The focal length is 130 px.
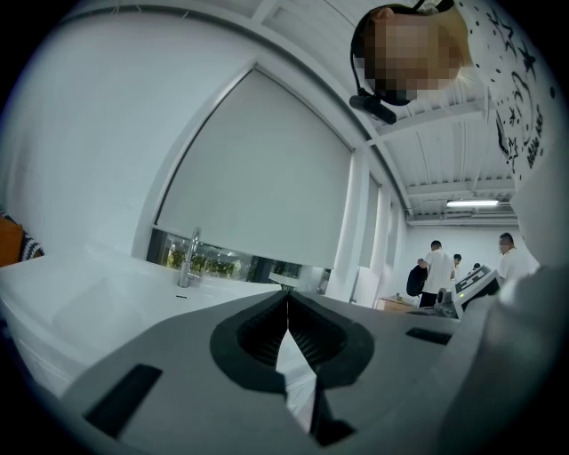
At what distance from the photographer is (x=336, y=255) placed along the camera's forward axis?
1381mm

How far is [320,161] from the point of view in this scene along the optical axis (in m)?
1.225

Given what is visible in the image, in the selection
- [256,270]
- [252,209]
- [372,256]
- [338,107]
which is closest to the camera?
[252,209]

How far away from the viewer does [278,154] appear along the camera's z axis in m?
0.964

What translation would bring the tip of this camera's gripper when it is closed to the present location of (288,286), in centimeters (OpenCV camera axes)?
(2.6, 73.7, 155.0)

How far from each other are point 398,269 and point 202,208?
3.631m

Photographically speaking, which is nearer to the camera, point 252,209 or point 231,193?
point 231,193

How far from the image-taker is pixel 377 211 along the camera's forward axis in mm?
2048

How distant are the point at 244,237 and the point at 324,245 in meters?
0.786

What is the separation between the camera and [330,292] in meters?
1.295

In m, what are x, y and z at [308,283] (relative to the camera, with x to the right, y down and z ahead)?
(0.284, 0.718, 1.573)

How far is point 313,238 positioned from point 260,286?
25.73 inches

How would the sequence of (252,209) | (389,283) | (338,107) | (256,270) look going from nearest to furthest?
1. (252,209)
2. (256,270)
3. (338,107)
4. (389,283)

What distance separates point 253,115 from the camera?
0.836m

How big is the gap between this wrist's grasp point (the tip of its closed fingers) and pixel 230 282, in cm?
62.4

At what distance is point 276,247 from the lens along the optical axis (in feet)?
3.187

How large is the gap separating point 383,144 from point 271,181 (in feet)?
5.659

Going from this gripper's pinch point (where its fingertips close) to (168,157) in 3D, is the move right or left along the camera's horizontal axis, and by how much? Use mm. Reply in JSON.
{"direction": "left", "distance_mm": 549}

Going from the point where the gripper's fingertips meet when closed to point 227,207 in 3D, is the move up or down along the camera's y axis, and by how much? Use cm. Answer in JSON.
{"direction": "up", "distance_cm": 16.4}

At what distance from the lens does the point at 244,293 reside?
605 mm

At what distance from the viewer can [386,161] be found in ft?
5.568

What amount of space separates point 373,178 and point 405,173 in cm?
80.9

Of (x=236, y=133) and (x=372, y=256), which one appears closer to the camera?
(x=236, y=133)

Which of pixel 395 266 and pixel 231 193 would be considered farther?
pixel 395 266

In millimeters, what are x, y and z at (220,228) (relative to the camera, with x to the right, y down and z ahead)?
(-389, 18, 752)

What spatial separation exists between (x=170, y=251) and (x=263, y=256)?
2.238ft

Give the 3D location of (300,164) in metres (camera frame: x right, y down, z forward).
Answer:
(0.120, -0.519, 1.084)
